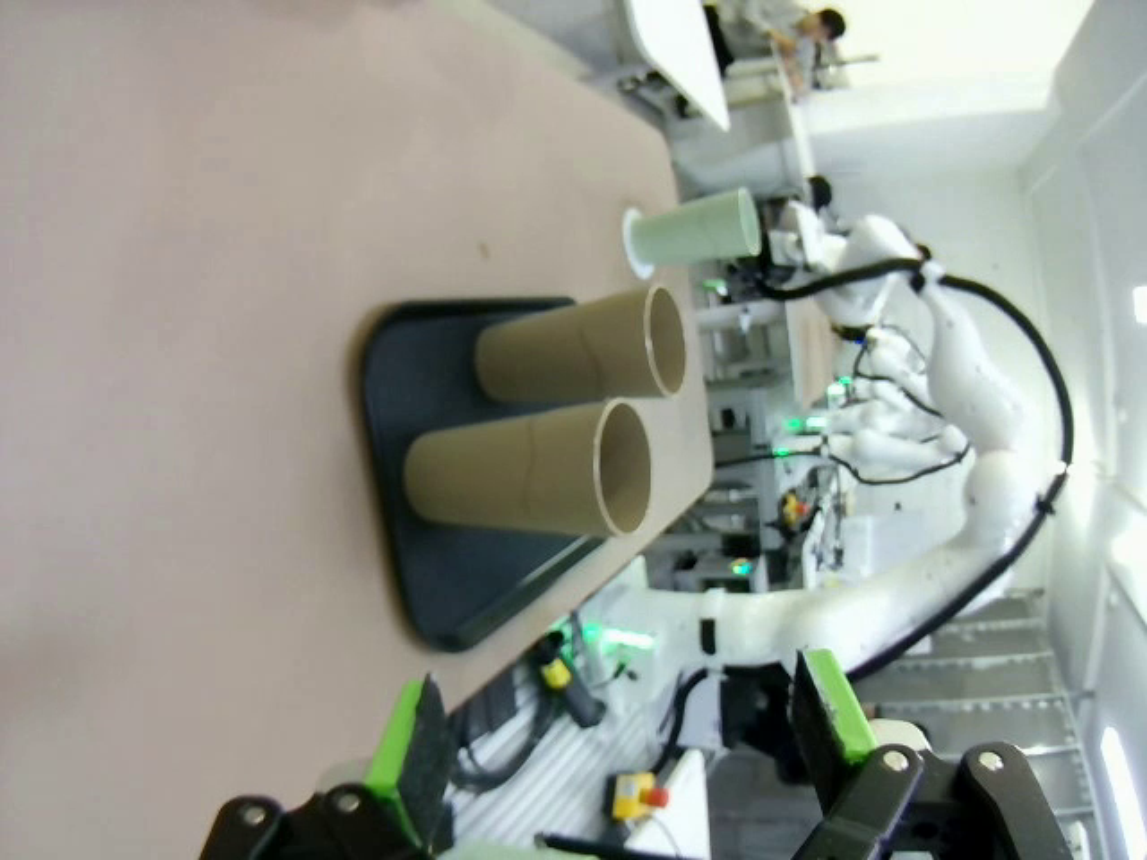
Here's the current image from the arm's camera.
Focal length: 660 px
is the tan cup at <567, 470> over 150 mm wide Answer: no
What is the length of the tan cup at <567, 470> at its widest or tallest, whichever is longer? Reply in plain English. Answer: In real life, the tan cup at <567, 470> is about 168 mm long.
